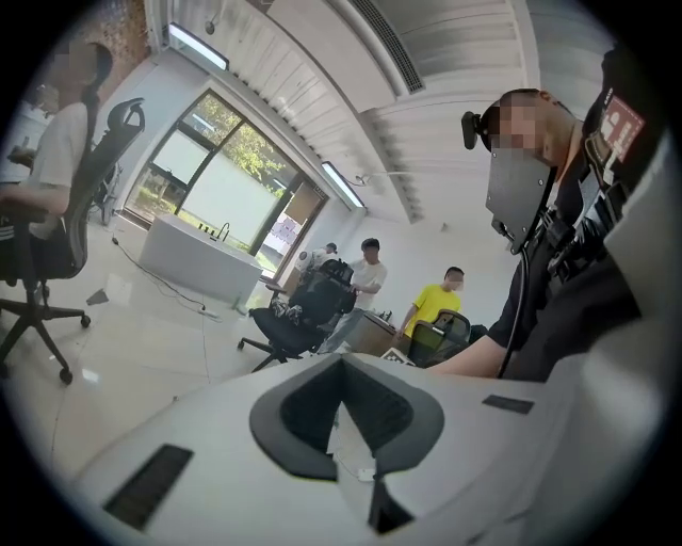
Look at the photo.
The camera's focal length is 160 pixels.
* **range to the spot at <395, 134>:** 102.8 inches
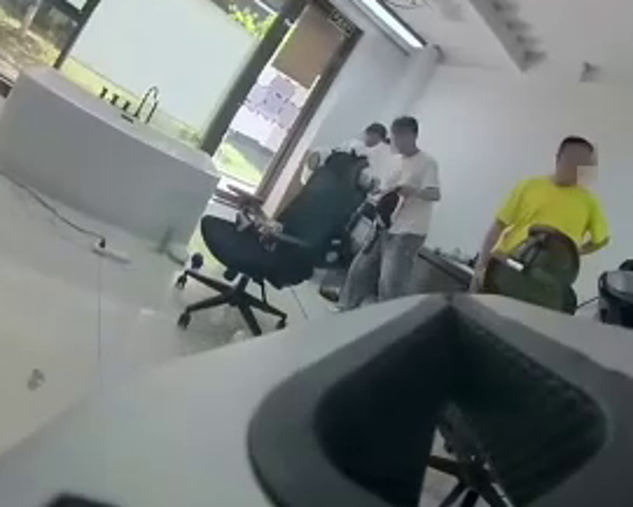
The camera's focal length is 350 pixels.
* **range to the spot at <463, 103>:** 212.8 inches
